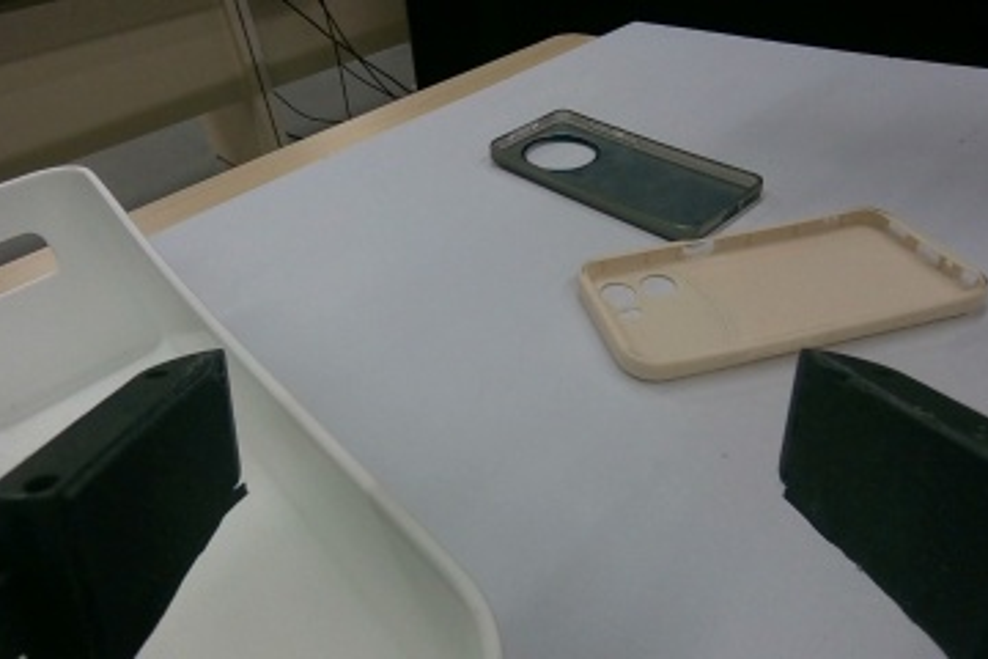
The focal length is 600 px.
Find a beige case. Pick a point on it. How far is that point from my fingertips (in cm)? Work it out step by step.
Where the fingertips would meet: pixel (511, 369), depth ≈ 11.4 cm
Beige case: pixel (786, 289), depth ≈ 29.0 cm
Ahead = object depth - fingertip depth = 29.0 - 11.4 = 17.6 cm
Right of the fingertips ≈ 14.9 cm
Down from the fingertips ≈ -2.7 cm
Distance = √(ahead² + right² + down²) = √(17.6² + 14.9² + (-2.7)²) = 23.2 cm
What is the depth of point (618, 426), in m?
0.238
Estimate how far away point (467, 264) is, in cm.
33.4
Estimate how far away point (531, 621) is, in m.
0.184
